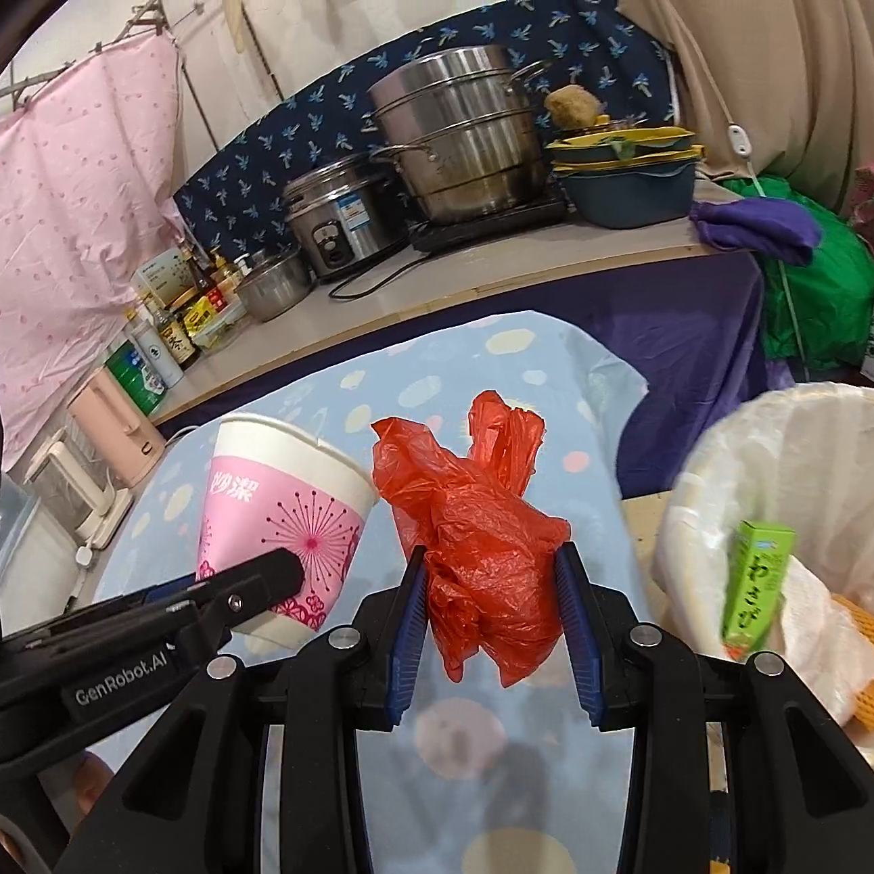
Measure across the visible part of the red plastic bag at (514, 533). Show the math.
Real size: about 4.1 cm
Opposite edges: (425, 558), (564, 520)
Apparent size = sqrt((564 - 425)^2 + (558 - 520)^2) = 144 px
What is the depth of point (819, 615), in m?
0.238
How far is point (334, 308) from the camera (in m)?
0.672
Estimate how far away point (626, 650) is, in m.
0.074
